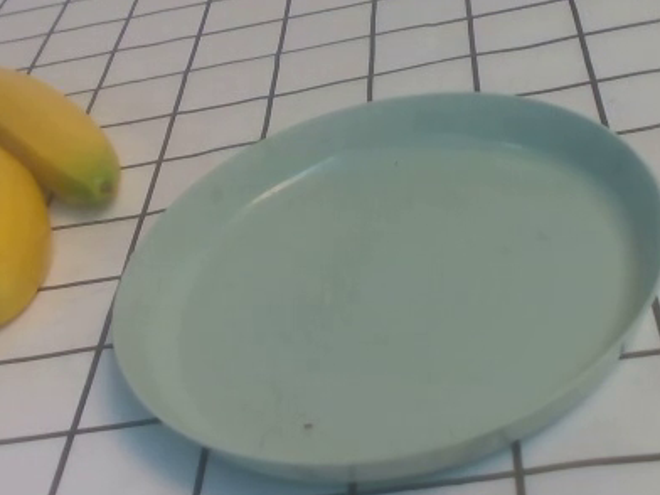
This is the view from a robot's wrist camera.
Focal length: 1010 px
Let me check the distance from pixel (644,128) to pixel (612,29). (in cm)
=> 8.1
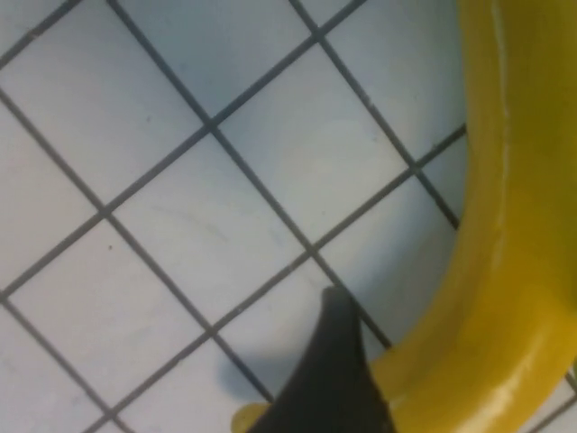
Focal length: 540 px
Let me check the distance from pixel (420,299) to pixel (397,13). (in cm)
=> 8.4
